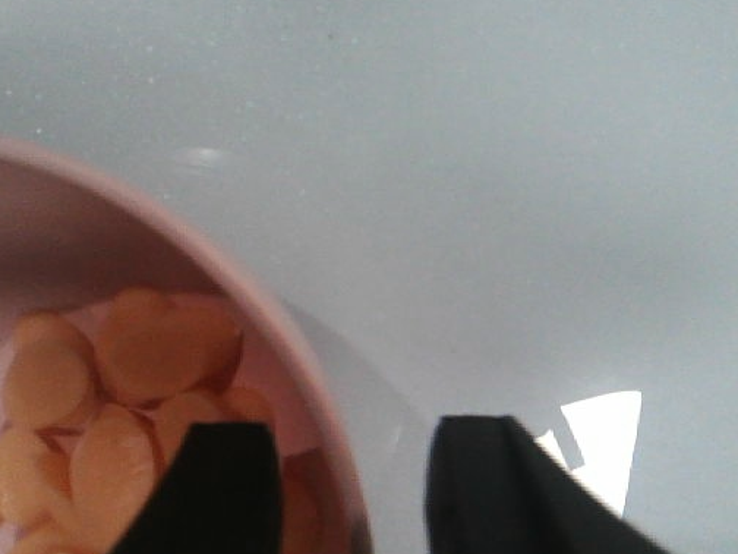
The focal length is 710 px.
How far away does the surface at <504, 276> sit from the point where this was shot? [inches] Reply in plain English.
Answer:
The surface at <504, 276> appears at a camera distance of 6.2 in.
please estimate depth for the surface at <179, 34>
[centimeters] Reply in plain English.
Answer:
In camera coordinates, the surface at <179, 34> has a depth of 15.5 cm.
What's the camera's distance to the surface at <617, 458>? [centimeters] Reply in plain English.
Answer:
From the lens, the surface at <617, 458> is about 16.0 cm away.
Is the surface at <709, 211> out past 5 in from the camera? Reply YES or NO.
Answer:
YES
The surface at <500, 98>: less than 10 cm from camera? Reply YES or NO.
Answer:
NO
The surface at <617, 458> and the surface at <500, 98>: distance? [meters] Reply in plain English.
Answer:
The distance separating the surface at <617, 458> and the surface at <500, 98> is roughly 0.082 m.
